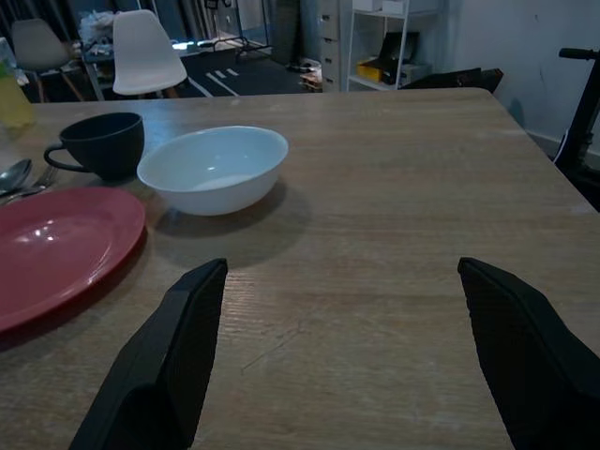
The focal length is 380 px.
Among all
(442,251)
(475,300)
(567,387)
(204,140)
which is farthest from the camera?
(204,140)

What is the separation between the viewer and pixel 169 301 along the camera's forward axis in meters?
0.08

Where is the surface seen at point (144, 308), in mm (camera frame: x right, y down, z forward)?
(-110, 61, 267)

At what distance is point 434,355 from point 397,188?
0.644 feet

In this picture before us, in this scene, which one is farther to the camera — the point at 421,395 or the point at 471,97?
the point at 471,97

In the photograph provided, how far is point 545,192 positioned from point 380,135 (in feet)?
0.68

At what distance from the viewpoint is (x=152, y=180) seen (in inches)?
13.58

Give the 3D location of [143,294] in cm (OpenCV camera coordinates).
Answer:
(-11.5, 5.4, 27.9)

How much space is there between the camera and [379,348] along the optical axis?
0.730 feet

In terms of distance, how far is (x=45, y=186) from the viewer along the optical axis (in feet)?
1.48

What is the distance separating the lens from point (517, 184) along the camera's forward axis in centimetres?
37.1

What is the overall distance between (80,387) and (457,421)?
204mm

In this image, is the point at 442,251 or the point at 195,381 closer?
the point at 195,381

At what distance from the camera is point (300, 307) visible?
255 mm

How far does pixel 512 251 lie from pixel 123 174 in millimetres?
397

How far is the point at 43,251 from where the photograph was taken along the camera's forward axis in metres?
0.33

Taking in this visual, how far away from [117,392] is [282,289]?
0.21 m

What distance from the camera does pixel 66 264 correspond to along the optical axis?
30.9 cm

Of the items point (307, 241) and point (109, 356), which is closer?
point (109, 356)

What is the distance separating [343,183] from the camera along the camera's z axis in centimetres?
39.5

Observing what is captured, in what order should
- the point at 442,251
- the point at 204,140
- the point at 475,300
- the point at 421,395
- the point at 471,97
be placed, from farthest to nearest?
the point at 471,97, the point at 204,140, the point at 442,251, the point at 421,395, the point at 475,300

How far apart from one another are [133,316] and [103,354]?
0.104ft

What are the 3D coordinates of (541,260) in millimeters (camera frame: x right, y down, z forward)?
(173, 28, 276)
